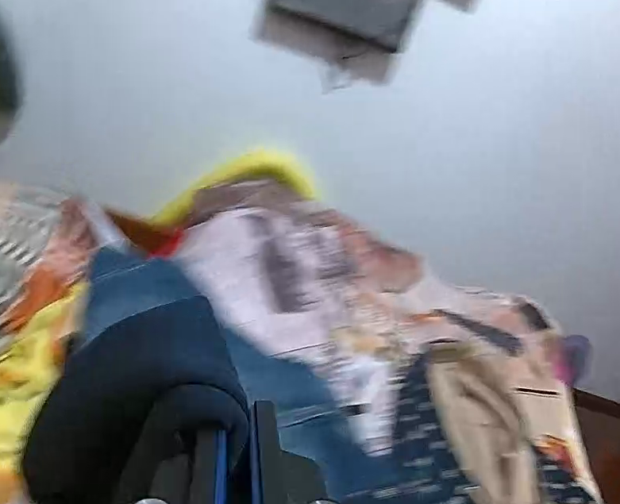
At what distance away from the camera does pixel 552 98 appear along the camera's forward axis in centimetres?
142.8

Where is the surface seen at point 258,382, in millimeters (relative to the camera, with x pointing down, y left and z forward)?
(110, 43, 399)

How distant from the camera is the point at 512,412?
53.5 centimetres

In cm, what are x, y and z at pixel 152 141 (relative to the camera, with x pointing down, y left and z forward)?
(-35.2, 48.1, 143.7)

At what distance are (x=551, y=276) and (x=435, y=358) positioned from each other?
137.8 cm

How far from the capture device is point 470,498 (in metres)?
0.40

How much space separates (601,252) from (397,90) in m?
1.03

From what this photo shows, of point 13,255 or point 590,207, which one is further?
point 590,207

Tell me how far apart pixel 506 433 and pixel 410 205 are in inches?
45.33

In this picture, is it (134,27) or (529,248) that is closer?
(134,27)

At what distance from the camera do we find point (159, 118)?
4.619 ft

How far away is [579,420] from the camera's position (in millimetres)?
1846

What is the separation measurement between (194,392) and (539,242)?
5.793 ft

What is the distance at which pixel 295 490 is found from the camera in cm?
8.7

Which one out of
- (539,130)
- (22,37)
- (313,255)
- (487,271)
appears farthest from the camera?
(487,271)

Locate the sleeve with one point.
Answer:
(129, 410)

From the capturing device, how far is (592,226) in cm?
162.0

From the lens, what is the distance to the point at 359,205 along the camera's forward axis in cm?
156.6
